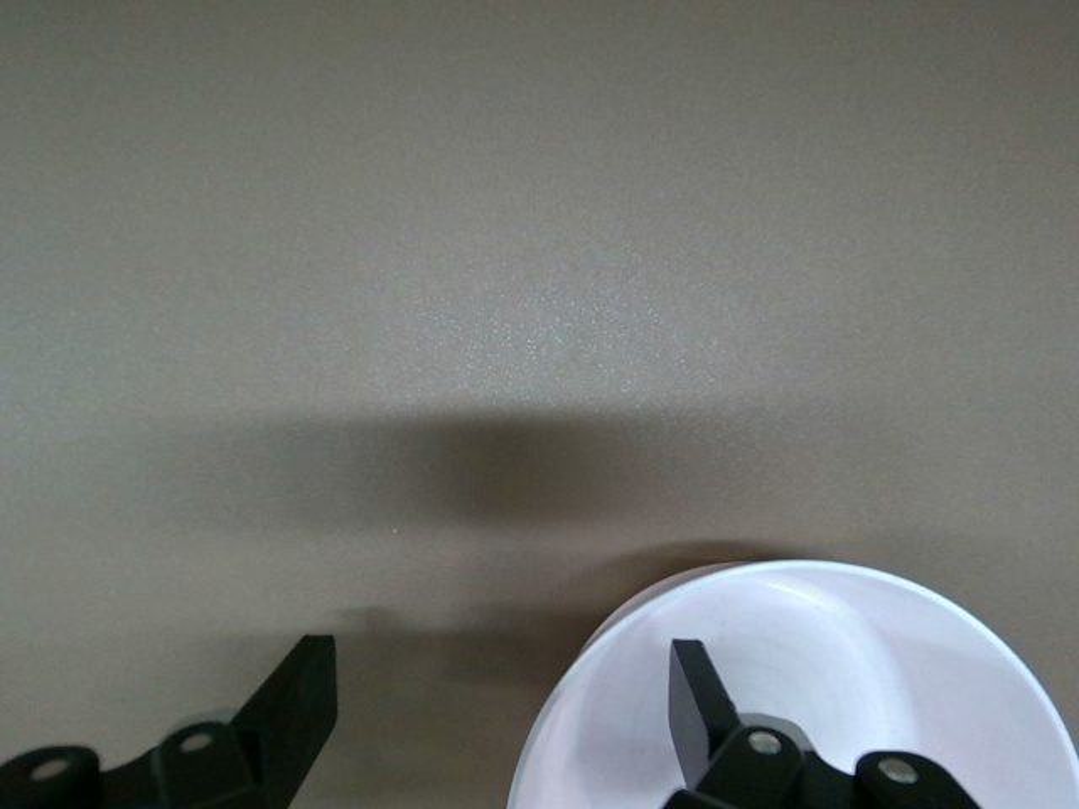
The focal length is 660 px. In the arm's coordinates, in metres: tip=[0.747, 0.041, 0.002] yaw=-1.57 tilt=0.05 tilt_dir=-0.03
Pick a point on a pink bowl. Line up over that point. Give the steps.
Pink bowl: pixel (842, 659)
Spot straight below the gripper: (507, 636)
Error right in the image ≈ 0.092 m
Error up in the image ≈ -0.007 m
Image right, in the arm's axes = (cos(yaw), sin(yaw)) = (cos(-1.57), sin(-1.57)) = (0.001, -1.000)
Image up, in the arm's axes = (-sin(yaw), cos(yaw)) = (1.000, 0.001)
Move = error right × image right + error up × image up = 0.092 × (0.001, -1.000) + (-0.007) × (1.000, 0.001) = (-0.007, -0.092) m
Goal = tip + move = (0.747, 0.041) + (-0.007, -0.092) = (0.740, -0.051) m
Distance to move = √((-0.007)² + (-0.092)²) = 0.092 m
Already lined up (within 0.02 m)? 0.092 ≥ 0.02, so no
